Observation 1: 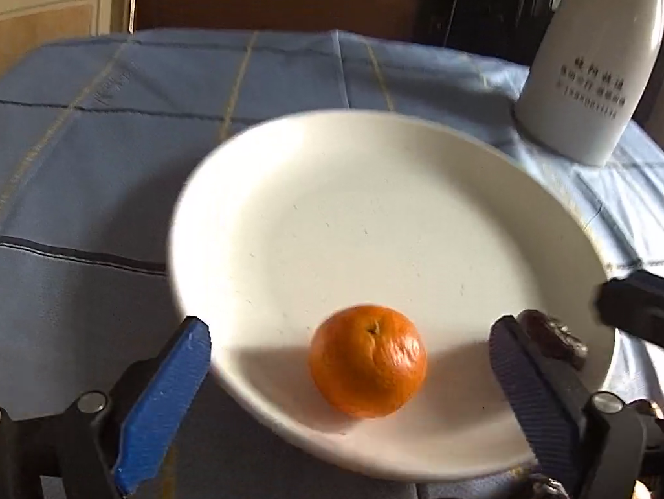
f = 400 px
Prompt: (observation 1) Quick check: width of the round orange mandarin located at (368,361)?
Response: I'd estimate 4.3 cm.

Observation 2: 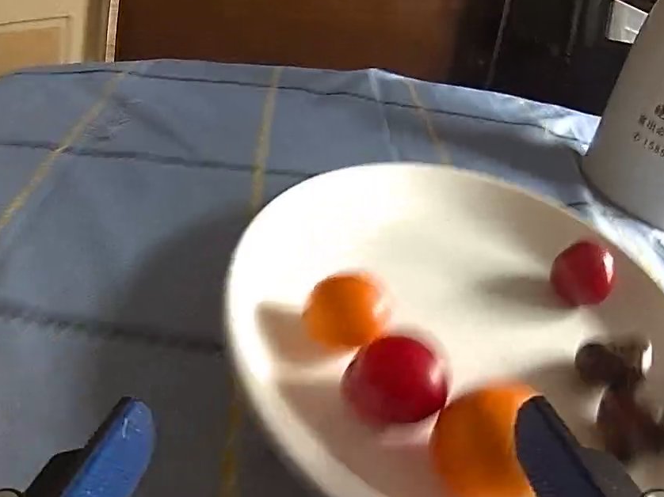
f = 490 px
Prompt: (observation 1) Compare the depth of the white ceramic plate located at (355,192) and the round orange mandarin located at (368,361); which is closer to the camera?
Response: Looks like the round orange mandarin.

